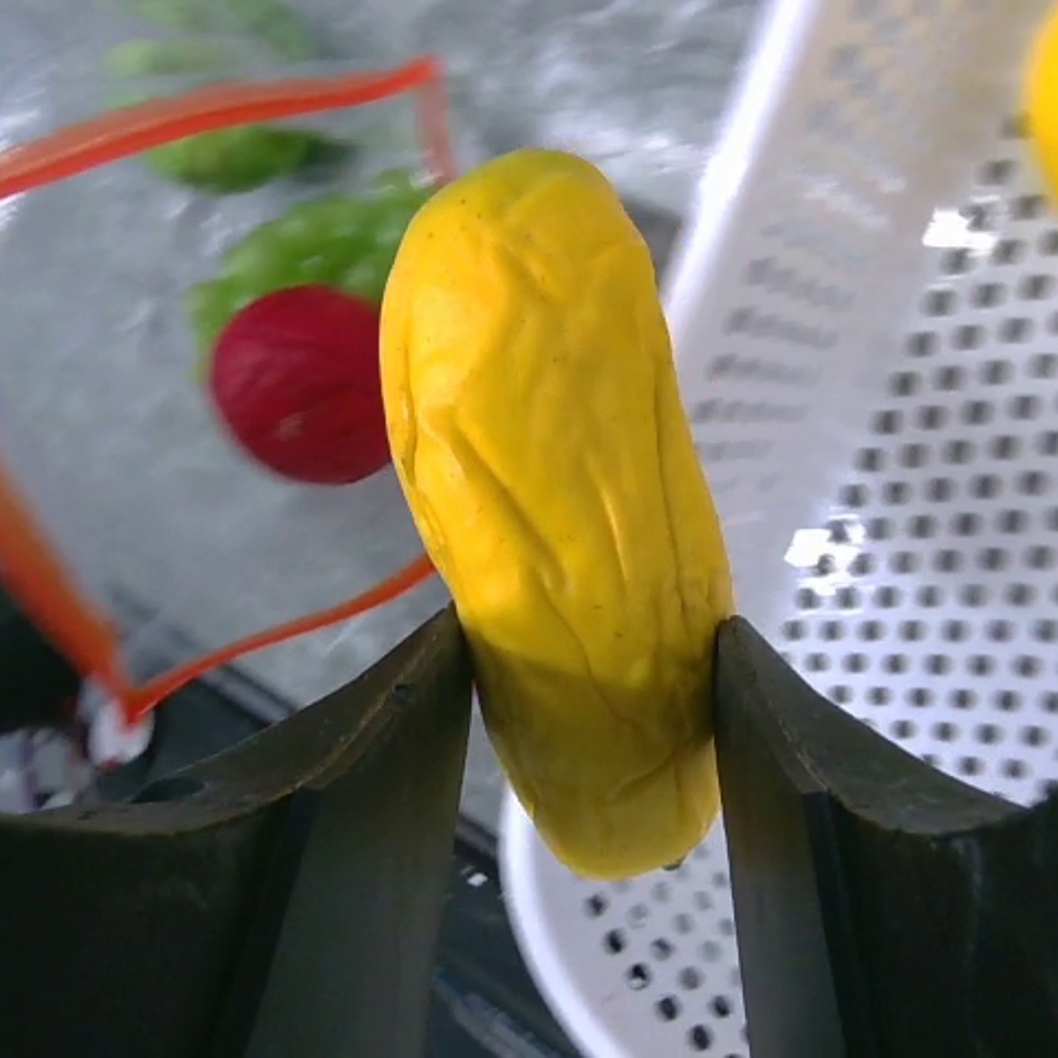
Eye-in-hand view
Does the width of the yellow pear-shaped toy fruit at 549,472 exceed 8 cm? no
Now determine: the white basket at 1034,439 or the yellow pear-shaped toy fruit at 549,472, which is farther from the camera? the white basket
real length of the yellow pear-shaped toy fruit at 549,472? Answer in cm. 11.4 cm
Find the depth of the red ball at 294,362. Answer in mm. 269 mm
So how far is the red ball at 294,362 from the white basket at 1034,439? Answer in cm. 21.9 cm
